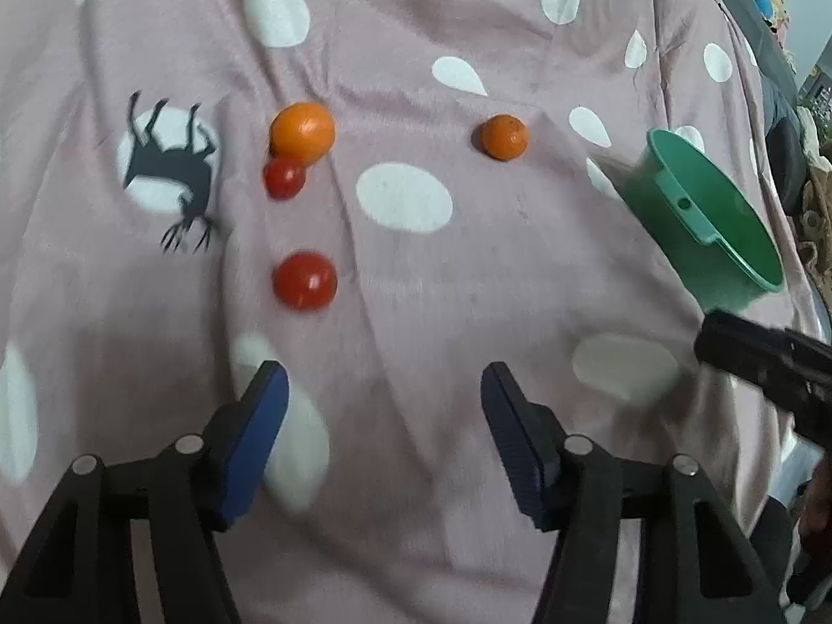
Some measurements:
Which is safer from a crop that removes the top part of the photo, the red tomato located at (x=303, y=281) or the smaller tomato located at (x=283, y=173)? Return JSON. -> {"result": "the red tomato"}
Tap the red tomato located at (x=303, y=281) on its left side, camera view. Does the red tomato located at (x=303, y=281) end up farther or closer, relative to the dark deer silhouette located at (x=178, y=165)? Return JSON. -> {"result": "farther"}
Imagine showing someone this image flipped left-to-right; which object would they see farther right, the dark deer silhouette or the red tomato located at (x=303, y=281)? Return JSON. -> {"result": "the dark deer silhouette"}
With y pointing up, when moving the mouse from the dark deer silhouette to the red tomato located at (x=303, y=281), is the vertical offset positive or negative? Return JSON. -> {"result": "negative"}
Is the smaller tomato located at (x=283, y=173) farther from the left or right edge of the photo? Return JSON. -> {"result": "right"}
